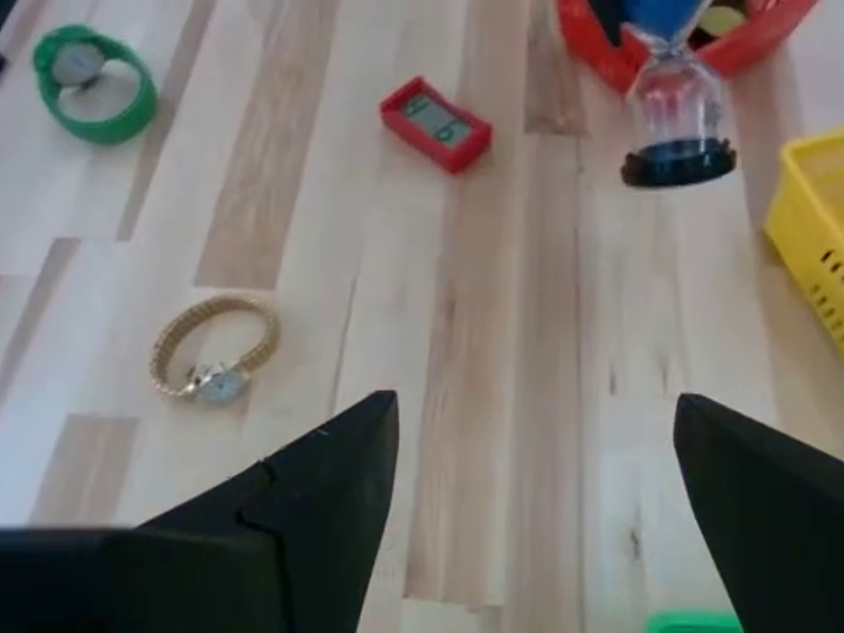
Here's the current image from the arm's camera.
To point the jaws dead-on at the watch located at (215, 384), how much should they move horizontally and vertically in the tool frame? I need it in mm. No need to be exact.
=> 140 left / 69 down
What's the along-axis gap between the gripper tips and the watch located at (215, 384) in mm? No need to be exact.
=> 149
